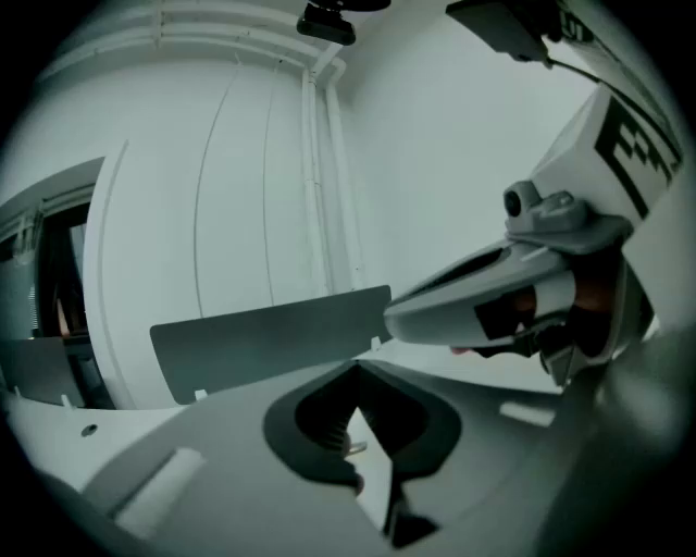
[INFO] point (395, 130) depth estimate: 76.3 cm.
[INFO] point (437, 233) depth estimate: 67.2 cm.
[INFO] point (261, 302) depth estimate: 67.3 cm.
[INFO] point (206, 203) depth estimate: 53.7 cm.
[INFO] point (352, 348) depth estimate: 58.9 cm.
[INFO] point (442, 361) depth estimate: 47.0 cm.
